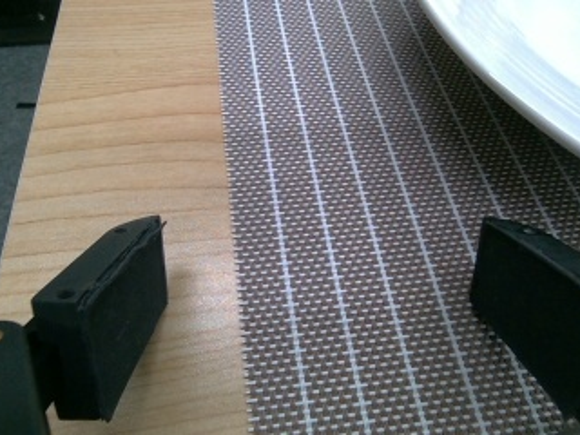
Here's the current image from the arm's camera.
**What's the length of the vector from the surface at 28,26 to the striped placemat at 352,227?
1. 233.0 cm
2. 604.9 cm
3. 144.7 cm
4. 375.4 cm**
3. 144.7 cm

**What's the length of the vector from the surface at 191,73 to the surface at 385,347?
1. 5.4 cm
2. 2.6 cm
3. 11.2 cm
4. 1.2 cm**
3. 11.2 cm

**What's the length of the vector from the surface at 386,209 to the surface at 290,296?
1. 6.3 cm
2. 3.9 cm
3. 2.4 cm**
2. 3.9 cm

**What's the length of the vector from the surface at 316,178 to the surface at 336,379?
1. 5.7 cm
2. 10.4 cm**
1. 5.7 cm

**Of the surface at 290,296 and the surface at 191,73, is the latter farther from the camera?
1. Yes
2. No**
1. Yes

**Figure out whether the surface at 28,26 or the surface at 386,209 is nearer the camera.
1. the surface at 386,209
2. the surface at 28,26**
1. the surface at 386,209

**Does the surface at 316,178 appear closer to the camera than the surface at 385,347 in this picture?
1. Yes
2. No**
2. No

